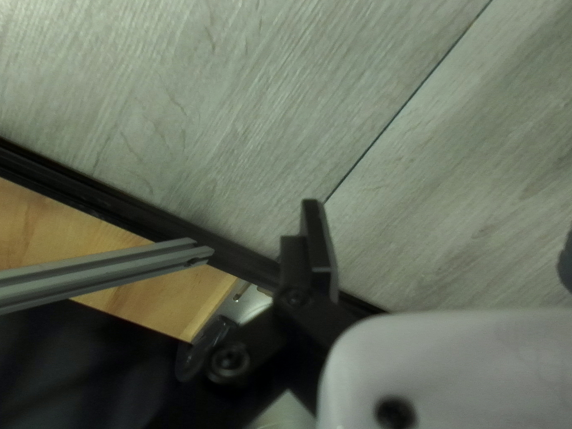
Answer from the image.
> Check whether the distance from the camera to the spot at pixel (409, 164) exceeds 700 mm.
no
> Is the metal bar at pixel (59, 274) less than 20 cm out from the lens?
no
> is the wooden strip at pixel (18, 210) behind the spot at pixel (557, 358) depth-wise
yes
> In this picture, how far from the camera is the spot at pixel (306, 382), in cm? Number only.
11.2
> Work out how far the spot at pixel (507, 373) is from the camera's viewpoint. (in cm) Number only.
7.3
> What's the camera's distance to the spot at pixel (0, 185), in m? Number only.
0.351
